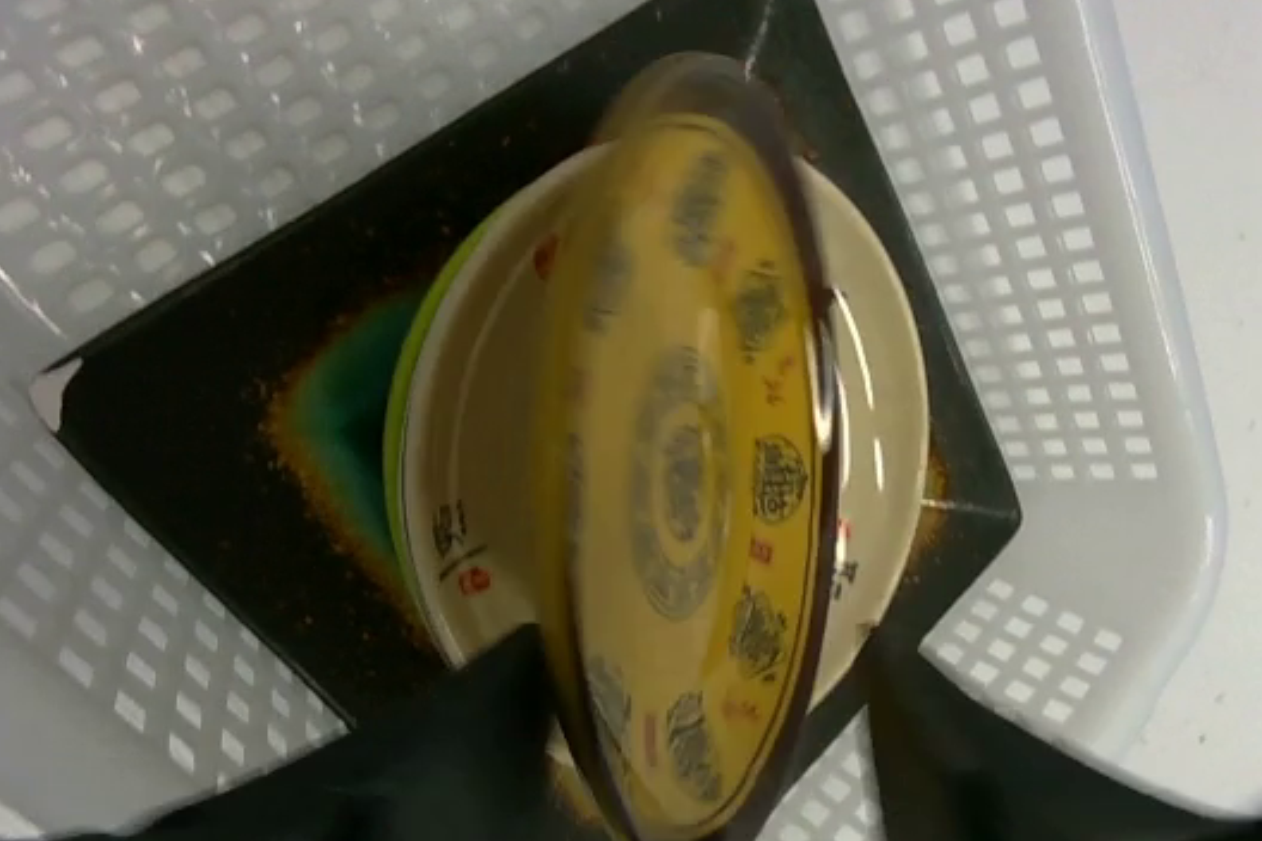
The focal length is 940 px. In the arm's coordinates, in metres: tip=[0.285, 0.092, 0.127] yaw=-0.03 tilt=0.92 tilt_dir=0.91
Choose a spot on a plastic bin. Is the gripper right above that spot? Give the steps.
Plastic bin: pixel (1095, 385)
Where the gripper would land: (681, 633)
Gap right in the image ≈ 0.173 m
Gap up in the image ≈ 0.037 m
Image right, in the arm's axes = (cos(yaw), sin(yaw)) = (cos(-0.03), sin(-0.03)) = (1.000, -0.030)
Image up, in the arm's axes = (-sin(yaw), cos(yaw)) = (0.030, 1.000)
Move = gap right × image right + gap up × image up = 0.173 × (1.000, -0.030) + 0.037 × (0.030, 1.000) = (0.174, 0.032) m
Goal = tip + move = (0.285, 0.092) + (0.174, 0.032) = (0.459, 0.124) m
Distance to move = √(0.174² + 0.032²) = 0.177 m
Lined up (within 0.02 m)? 0.177 ≥ 0.02, so no
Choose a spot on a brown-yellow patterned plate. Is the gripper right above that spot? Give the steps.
Brown-yellow patterned plate: pixel (689, 469)
Where the gripper would land: (681, 633)
Gap right in the image ≈ 0.003 m
Gap up in the image ≈ 0.027 m
Image right, in the arm's axes = (cos(yaw), sin(yaw)) = (cos(-0.03), sin(-0.03)) = (1.000, -0.030)
Image up, in the arm's axes = (-sin(yaw), cos(yaw)) = (0.030, 1.000)
Move = gap right × image right + gap up × image up = 0.003 × (1.000, -0.030) + 0.027 × (0.030, 1.000) = (0.004, 0.027) m
Goal = tip + move = (0.285, 0.092) + (0.004, 0.027) = (0.289, 0.119) m
Distance to move = √(0.004² + 0.027²) = 0.027 m
Lined up (within 0.02 m)? 0.027 ≥ 0.02, so no
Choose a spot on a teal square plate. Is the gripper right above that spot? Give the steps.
Teal square plate: pixel (211, 433)
Where the gripper would land: (681, 633)
Gap right in the image ≈ -0.055 m
Gap up in the image ≈ 0.031 m
Image right, in the arm's axes = (cos(yaw), sin(yaw)) = (cos(-0.03), sin(-0.03)) = (1.000, -0.030)
Image up, in the arm's axes = (-sin(yaw), cos(yaw)) = (0.030, 1.000)
Move = gap right × image right + gap up × image up = -0.055 × (1.000, -0.030) + 0.031 × (0.030, 1.000) = (-0.054, 0.033) m
Goal = tip + move = (0.285, 0.092) + (-0.054, 0.033) = (0.231, 0.125) m
Distance to move = √((-0.054)² + 0.033²) = 0.063 m
Lined up (within 0.02 m)? 0.063 ≥ 0.02, so no
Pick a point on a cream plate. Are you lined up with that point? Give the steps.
Cream plate: pixel (892, 385)
Where the gripper would land: (681, 633)
Gap right in the image ≈ 0.096 m
Gap up in the image ≈ 0.038 m
Image right, in the arm's axes = (cos(yaw), sin(yaw)) = (cos(-0.03), sin(-0.03)) = (1.000, -0.030)
Image up, in the arm's axes = (-sin(yaw), cos(yaw)) = (0.030, 1.000)
Move = gap right × image right + gap up × image up = 0.096 × (1.000, -0.030) + 0.038 × (0.030, 1.000) = (0.097, 0.035) m
Goal = tip + move = (0.285, 0.092) + (0.097, 0.035) = (0.382, 0.127) m
Distance to move = √(0.097² + 0.035²) = 0.103 m
Lined up (within 0.02 m)? 0.103 ≥ 0.02, so no
